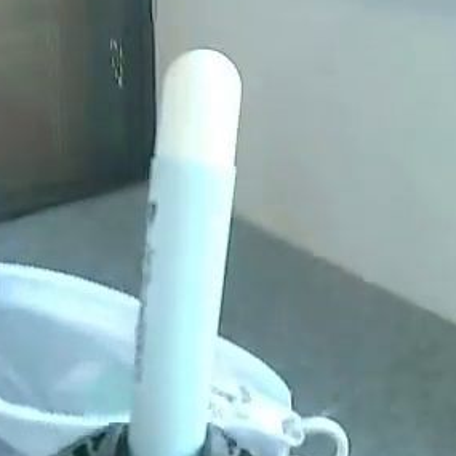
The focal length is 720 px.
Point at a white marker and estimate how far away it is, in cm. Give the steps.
Pixel: (183, 292)
Endpoints: (136, 368), (211, 374)
Span in pixels = sqrt((211 - 136)**2 + (374 - 368)**2) = 75 px
Real span ~ 1.2 cm
Distance = focal length * real span / span in pixels = 720 * 1.2 / 75 = 11.5 cm
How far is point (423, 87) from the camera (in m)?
0.524
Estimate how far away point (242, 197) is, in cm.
71.5
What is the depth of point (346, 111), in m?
0.584
